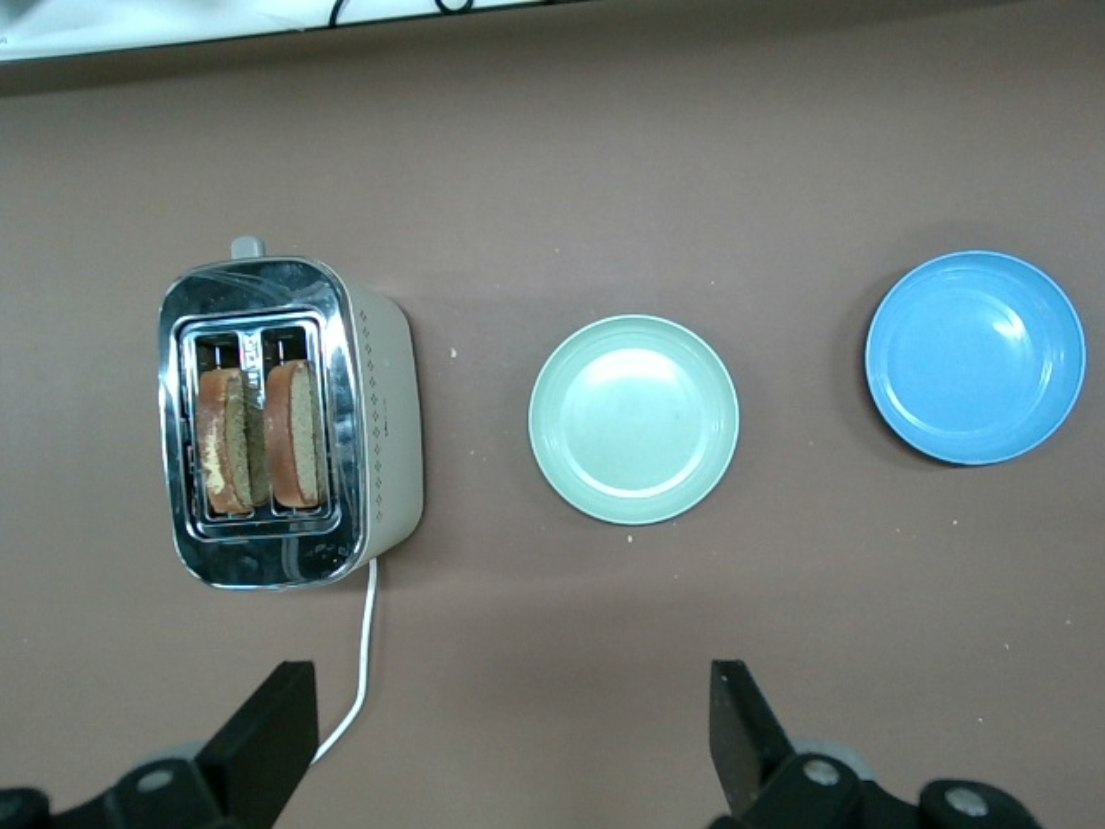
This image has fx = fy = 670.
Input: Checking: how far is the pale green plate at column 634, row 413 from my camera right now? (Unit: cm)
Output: Approximately 64.9 centimeters
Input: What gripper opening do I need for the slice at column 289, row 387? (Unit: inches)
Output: Approximately 1.3 inches
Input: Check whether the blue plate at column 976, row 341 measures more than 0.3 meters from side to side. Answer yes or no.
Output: No
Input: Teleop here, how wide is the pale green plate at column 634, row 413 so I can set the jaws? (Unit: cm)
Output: Approximately 19.8 centimeters
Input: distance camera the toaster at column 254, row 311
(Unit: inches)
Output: Approximately 19.3 inches
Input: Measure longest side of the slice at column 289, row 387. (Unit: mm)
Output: Approximately 100 millimeters
